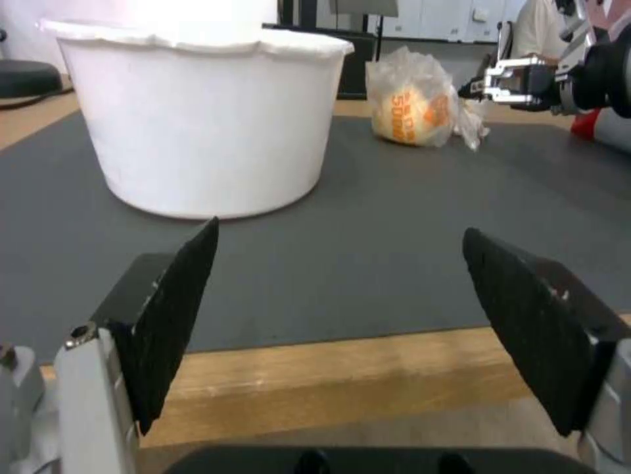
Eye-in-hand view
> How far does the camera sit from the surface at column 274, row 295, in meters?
0.175
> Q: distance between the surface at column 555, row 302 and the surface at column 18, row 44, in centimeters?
88.3
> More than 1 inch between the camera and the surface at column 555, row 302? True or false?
True.
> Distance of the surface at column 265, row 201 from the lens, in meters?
0.224
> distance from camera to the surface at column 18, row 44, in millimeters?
616
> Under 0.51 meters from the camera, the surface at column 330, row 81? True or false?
True.
